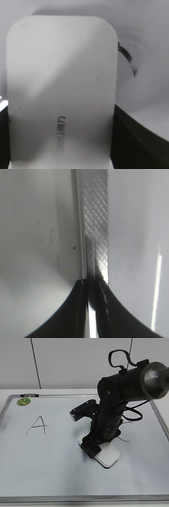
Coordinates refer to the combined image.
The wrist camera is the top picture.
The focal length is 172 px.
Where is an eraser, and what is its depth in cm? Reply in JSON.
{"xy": [61, 70], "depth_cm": 9.6}
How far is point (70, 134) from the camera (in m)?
0.100
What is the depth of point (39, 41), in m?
0.093
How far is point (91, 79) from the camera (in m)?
0.097
